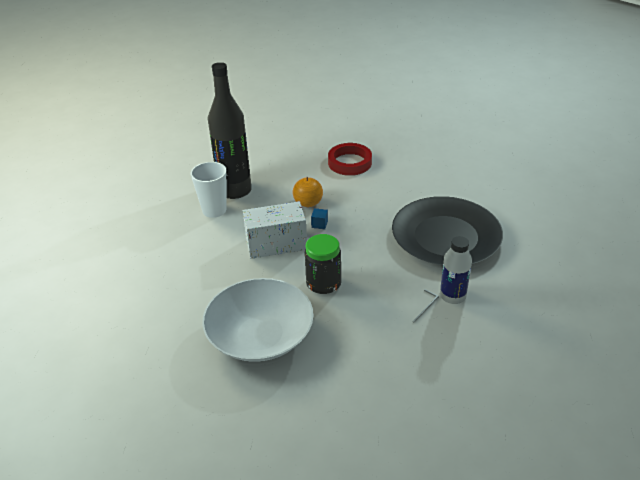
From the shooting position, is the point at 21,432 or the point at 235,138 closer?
the point at 21,432

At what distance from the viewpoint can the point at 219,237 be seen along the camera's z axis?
4.661ft

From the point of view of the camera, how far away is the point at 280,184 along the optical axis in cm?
156.0

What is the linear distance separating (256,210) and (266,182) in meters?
0.22

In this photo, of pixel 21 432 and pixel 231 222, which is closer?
pixel 21 432

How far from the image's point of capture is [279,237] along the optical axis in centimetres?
134.7

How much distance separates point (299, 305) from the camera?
4.021ft

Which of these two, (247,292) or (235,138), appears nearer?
(247,292)

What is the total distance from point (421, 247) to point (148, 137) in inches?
30.77

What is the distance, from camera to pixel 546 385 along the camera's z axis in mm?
1111

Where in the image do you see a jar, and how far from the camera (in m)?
(323, 264), 1.229 m

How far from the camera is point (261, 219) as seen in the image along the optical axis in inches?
52.70

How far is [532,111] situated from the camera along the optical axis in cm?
178.3

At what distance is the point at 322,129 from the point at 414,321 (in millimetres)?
691

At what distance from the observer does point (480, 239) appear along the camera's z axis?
4.547 feet

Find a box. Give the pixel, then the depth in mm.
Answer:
(275, 229), 1332 mm

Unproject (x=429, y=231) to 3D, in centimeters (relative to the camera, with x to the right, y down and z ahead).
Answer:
(22.6, -1.8, 141.2)

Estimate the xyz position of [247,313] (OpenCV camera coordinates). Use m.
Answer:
(-0.132, 0.134, 1.244)

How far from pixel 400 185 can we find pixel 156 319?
2.054ft
